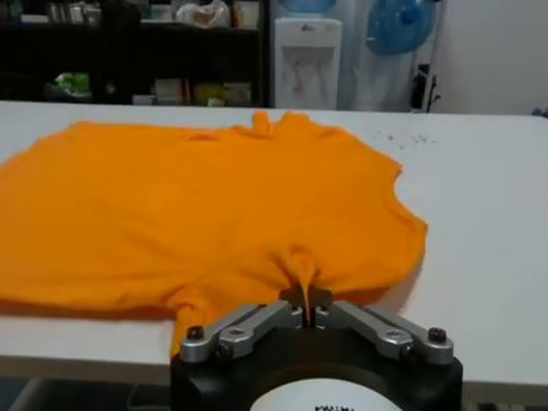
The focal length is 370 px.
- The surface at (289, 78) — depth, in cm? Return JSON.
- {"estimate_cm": 172.1}
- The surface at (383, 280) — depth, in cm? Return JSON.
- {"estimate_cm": 29.1}
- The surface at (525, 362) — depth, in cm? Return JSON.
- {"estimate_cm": 24.0}
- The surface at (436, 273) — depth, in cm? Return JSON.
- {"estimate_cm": 31.8}
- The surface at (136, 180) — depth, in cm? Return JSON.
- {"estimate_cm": 46.8}
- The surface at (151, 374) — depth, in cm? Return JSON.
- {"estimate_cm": 24.8}
